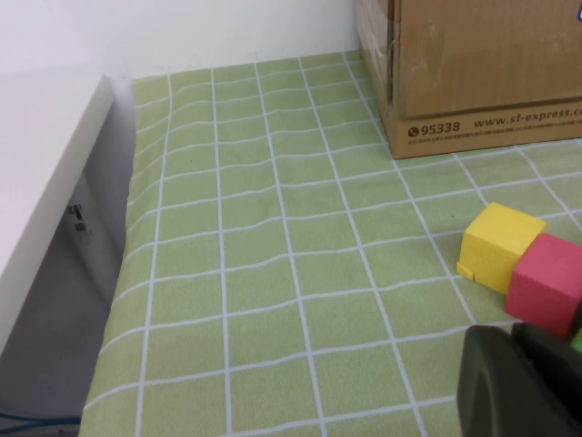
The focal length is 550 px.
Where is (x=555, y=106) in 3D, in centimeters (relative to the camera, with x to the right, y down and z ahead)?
(21.0, -9.4, 43.4)

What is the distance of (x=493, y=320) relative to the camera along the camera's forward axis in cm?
33.0

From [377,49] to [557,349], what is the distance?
0.402m

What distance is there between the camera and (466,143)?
17.93 inches

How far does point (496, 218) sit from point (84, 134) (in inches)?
15.99

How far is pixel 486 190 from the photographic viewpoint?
423 mm

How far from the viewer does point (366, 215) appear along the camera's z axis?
416mm

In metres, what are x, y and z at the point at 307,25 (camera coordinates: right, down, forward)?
(0.022, -0.224, 0.615)

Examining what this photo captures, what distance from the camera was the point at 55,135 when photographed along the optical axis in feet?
1.741

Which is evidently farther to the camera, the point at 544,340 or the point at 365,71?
the point at 365,71

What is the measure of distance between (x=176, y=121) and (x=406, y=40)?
0.861 feet

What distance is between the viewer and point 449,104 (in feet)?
1.402

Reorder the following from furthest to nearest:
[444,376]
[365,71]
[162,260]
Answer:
1. [365,71]
2. [162,260]
3. [444,376]

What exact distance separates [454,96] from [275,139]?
167 millimetres

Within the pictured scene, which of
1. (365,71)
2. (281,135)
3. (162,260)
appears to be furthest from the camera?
(365,71)

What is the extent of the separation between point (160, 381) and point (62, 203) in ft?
0.772

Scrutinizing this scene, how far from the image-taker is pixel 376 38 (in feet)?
1.507

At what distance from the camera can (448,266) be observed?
14.44 inches

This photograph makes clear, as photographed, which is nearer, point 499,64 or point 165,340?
point 165,340

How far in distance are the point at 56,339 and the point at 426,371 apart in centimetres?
83.2

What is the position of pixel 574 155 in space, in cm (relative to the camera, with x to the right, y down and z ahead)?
(22.9, -5.7, 44.3)

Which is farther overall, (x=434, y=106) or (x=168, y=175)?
(x=168, y=175)

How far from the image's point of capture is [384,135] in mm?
498
